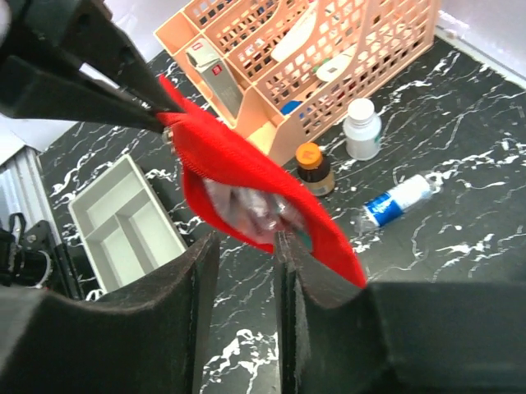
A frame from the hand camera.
At what distance from the camera does the blue label at pixel (384, 208) appear? A rough figure will do.
0.40 m

Estimate the orange cap at pixel (309, 158)'s real width, not how big it looks in the image. A rough figure will do.
0.03 m

I'm about to grab the white bottle at pixel (362, 125). How wide is it? A rough figure will do.
0.04 m

